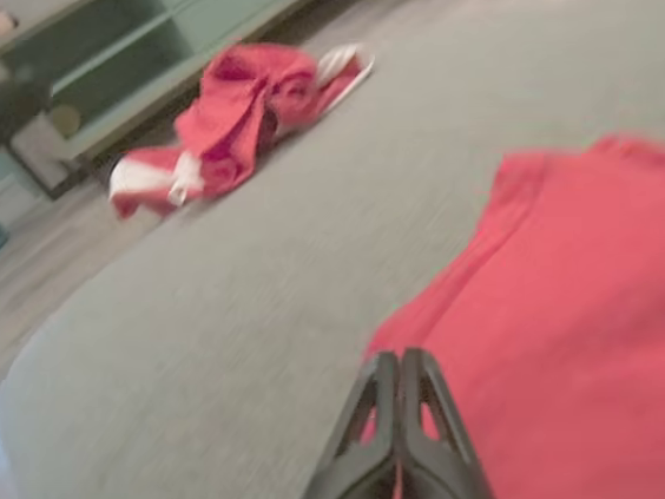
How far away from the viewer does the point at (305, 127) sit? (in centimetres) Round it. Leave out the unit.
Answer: 46
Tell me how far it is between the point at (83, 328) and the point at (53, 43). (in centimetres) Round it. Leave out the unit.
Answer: 193
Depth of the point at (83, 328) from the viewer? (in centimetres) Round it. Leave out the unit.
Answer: 39
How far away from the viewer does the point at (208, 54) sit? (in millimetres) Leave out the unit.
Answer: 2188
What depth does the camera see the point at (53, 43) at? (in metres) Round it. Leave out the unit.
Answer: 2.03
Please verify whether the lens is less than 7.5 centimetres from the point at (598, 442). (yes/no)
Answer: no
